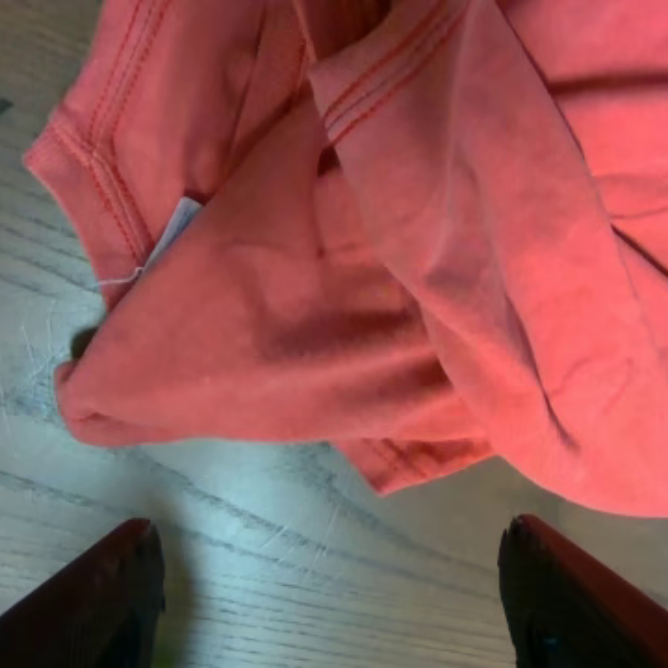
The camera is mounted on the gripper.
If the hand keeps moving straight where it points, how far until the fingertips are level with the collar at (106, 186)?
~4.8 in.

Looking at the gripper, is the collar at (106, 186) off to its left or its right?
Left.

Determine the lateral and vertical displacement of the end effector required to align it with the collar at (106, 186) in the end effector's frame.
Left 2.8 in, up 1.2 in.

